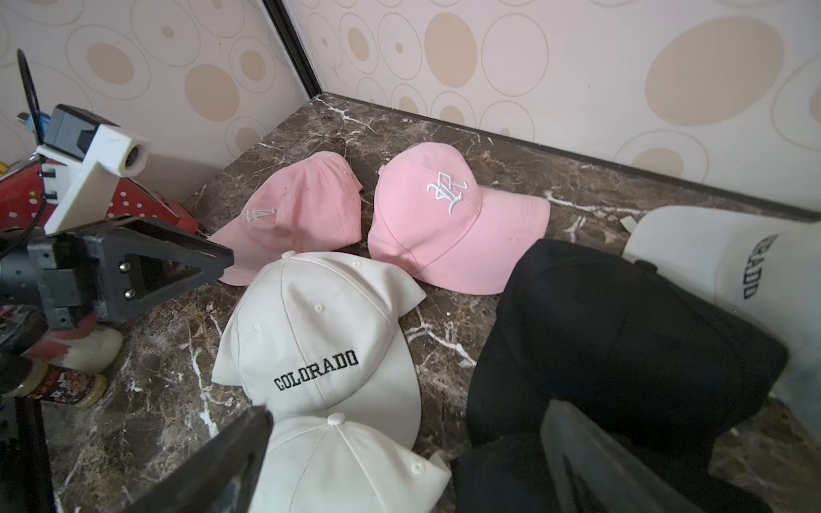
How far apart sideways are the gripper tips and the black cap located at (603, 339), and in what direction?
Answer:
right 0.138 m
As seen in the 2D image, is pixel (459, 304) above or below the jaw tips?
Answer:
above
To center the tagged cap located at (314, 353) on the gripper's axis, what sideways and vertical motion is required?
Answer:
left 0.088 m and down 0.106 m
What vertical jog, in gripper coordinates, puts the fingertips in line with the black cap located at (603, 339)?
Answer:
down 0.055 m
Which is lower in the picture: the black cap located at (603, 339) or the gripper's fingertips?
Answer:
the gripper's fingertips
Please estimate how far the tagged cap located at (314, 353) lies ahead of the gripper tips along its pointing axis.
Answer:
0.135 m
